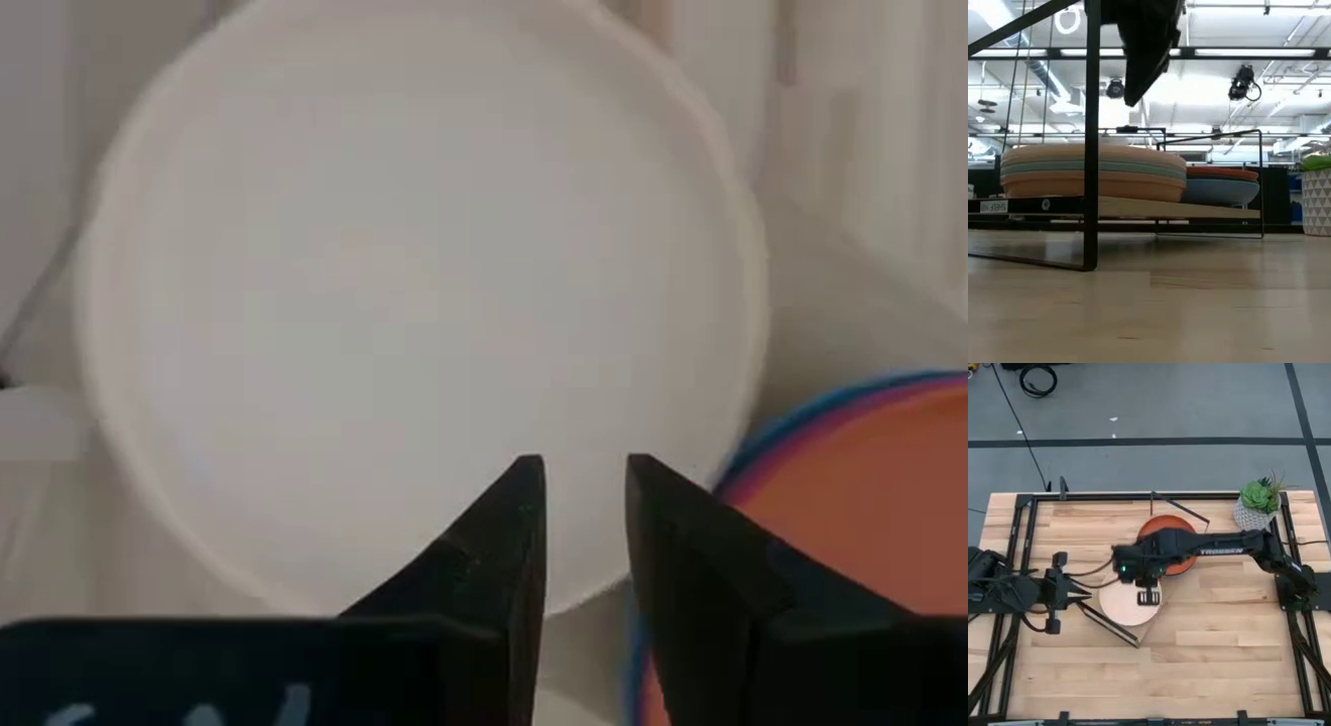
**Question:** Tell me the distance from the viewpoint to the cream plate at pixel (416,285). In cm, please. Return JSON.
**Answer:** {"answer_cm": 22.5}

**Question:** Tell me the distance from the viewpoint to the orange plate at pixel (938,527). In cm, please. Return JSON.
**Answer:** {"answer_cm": 20.3}

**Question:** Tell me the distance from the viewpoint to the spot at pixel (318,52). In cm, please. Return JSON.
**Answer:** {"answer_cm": 21.6}

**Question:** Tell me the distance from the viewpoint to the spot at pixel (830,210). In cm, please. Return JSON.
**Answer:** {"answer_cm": 26.4}

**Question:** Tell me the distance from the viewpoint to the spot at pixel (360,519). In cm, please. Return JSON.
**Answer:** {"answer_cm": 23.0}

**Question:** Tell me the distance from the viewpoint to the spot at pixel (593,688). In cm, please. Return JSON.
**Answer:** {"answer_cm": 28.6}

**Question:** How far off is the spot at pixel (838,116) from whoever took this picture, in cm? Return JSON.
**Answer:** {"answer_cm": 26.2}

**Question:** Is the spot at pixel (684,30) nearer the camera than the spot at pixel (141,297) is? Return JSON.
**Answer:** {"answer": false}

